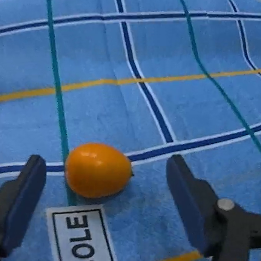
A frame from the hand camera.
Grasp planning: width of the orange oval fruit located at 98,170?
A. 0.020m B. 0.010m C. 0.041m

C

Say how far the blue checked cloth located at 151,77 is from the orange oval fruit located at 98,170.
A. 0.123m B. 0.067m C. 0.229m

A

I'd like to know which is nearer the camera: the orange oval fruit located at 98,170 or the blue checked cloth located at 151,77.
A. the blue checked cloth B. the orange oval fruit

B

